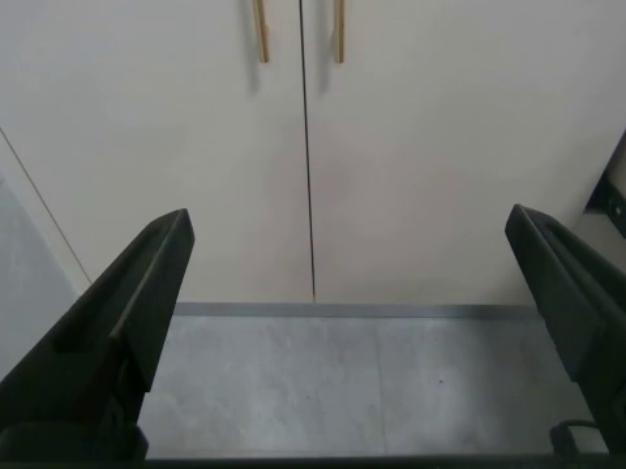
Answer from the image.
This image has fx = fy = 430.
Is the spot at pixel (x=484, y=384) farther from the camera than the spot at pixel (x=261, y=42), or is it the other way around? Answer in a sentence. I'd go with the spot at pixel (x=484, y=384).
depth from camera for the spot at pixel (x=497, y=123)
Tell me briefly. 0.542 m or so.
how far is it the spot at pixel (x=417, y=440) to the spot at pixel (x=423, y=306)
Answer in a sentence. That's roughly 0.272 m.
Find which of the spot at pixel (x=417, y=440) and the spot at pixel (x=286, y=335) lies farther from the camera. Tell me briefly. Probably the spot at pixel (x=286, y=335).
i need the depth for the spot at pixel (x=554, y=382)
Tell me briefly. Approximately 0.797 m.
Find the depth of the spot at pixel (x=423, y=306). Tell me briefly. Roughly 0.896 m.
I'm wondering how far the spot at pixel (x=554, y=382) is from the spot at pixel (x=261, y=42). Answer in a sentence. I get 0.796 m.
